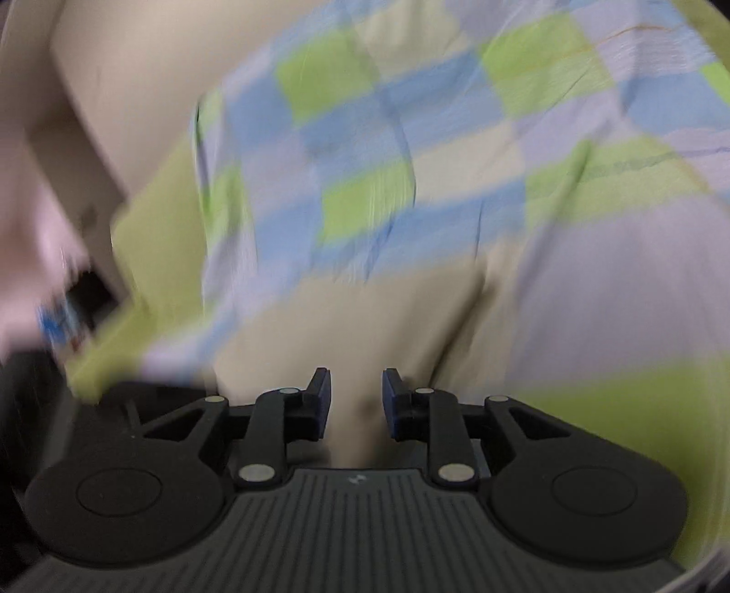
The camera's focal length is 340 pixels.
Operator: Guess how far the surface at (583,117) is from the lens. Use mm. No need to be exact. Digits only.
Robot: 325
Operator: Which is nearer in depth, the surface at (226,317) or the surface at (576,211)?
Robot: surface at (576,211)
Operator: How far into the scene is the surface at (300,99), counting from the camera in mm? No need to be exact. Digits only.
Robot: 565
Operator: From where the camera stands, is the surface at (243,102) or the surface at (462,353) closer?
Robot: surface at (462,353)
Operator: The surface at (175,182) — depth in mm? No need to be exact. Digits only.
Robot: 861
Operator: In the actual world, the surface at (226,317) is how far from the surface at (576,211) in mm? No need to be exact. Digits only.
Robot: 430
